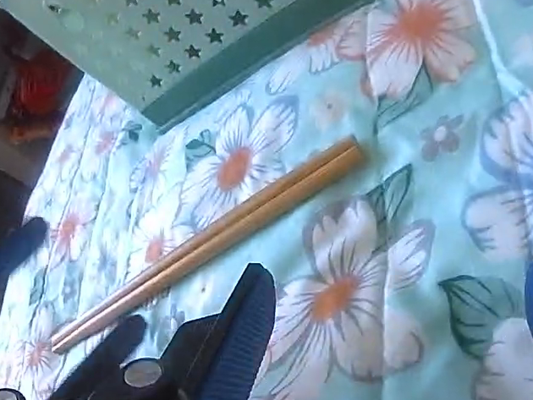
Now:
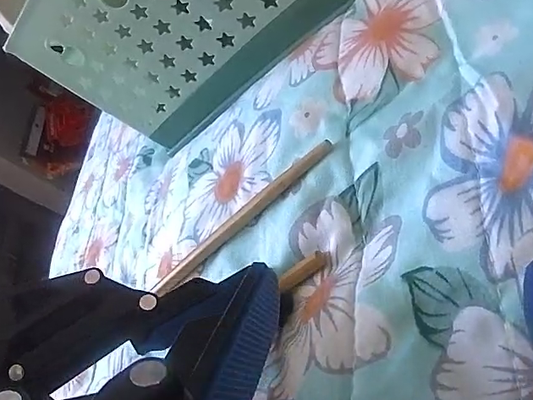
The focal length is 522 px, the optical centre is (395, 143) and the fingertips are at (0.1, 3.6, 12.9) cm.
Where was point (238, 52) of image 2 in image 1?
[249, 32]
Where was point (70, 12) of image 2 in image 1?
out of view
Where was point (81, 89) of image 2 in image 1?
[75, 55]
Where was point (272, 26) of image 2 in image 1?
[290, 9]
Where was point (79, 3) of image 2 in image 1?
out of view
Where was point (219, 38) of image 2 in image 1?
[232, 16]
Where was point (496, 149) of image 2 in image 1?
out of view
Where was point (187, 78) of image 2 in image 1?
[190, 53]
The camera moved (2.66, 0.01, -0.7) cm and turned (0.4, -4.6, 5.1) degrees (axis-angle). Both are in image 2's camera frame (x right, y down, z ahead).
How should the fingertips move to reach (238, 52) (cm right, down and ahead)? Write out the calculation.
Match in image 1: (249, 32)
Lens distortion: small
Corrected for the turn = (249, 32) rotated by (-0.4, 4.6, -5.1) degrees = (285, 49)
Disparity in x = 285 - 238 = 47 px
Pixels from centre = 285 - 395 = -110 px
Depth = (focal length * move right - pixels from centre * move ahead) / disparity = (522 * 2.66 - (-110) * (-0.7)) / 47 = (1388.52 - 77) / 47 = 1311.52 / 47 = 27.9 cm
Right of the camera ~ -8.8 cm
Down from the camera ~ -5.1 cm
From the fingertips = (right, down, depth) - fingertips = (-8.8, -5.1, 27.9) - (0.1, 3.6, 12.9) = (-8.9, -8.7, 15.0) cm
Between the fingers? no
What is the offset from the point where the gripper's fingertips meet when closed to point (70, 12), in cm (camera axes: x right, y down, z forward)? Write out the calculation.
Match in image 1: out of view, so can't triangulate
Depth by eye ~ 24.3 cm
Right of the camera ~ -18.1 cm
Down from the camera ~ -7.3 cm
From the fingertips = (right, down, depth) - fingertips = (-18.1, -7.3, 24.3) - (0.1, 3.6, 12.9) = (-18.2, -10.9, 11.4) cm
Between the fingers? no
